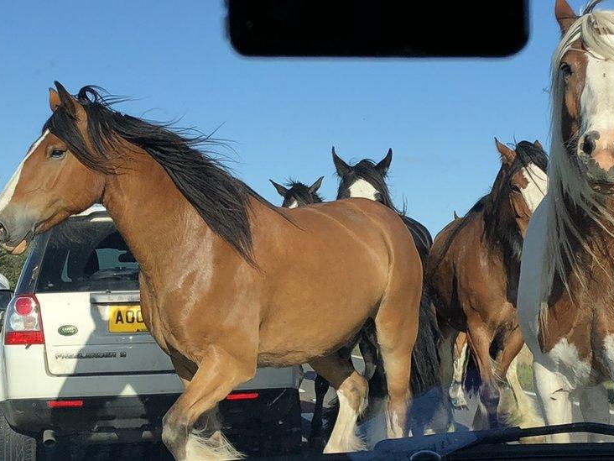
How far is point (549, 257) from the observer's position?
4.18 meters

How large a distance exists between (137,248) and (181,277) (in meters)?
0.33

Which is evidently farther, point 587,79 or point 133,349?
point 133,349

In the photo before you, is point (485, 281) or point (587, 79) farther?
point (485, 281)

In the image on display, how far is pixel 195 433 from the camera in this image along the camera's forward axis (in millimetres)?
4695

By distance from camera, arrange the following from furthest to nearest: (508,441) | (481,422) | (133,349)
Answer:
(481,422), (133,349), (508,441)

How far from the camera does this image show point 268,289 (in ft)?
16.9

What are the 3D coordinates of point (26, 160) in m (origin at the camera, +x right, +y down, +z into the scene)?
(-1.54, -0.38, 4.92)

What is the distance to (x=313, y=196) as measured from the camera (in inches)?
375

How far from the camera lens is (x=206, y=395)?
15.2 ft

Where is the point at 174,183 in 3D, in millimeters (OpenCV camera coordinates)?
(-766, -272, 5208)

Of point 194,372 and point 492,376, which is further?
point 492,376

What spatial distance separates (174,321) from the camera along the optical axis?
4.84 metres

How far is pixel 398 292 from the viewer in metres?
6.24

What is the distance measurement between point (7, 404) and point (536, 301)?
3451 millimetres

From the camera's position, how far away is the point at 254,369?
4.91 metres

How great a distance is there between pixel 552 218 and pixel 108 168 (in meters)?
2.43

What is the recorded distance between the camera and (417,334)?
23.0 feet

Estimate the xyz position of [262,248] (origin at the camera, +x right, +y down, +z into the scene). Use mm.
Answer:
(-260, 102, 5212)

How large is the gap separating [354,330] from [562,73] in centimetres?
236

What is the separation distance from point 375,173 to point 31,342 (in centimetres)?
381

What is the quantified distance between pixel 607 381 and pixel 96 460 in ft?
14.4

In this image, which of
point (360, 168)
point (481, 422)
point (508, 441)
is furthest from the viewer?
point (360, 168)
